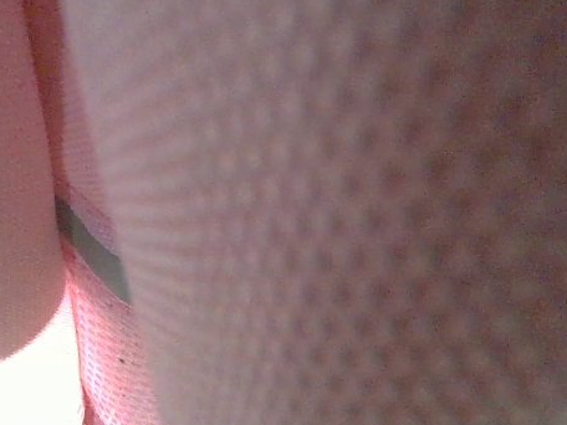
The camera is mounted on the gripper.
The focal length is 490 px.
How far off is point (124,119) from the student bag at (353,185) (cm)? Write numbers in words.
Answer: three centimetres
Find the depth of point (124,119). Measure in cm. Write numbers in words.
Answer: six centimetres
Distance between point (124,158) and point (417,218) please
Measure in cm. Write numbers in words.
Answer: four centimetres
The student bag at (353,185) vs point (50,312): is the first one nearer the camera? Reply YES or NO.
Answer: YES
